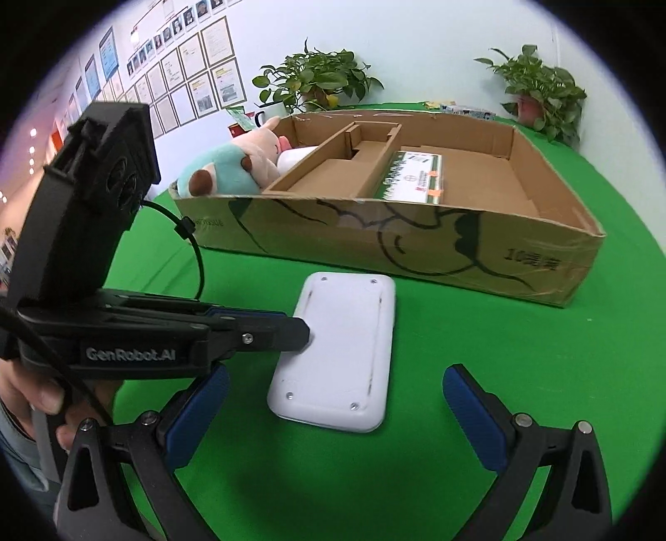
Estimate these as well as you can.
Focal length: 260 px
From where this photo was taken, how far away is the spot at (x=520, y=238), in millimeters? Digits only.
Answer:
134
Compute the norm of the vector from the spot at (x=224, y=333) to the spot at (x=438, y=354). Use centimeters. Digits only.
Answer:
13.1
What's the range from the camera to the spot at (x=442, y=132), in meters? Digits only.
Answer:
0.371
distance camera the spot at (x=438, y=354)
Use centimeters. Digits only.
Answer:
15.6
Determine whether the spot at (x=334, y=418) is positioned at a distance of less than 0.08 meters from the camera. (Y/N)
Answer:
N.
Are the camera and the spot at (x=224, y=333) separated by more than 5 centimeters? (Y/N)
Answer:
Y.
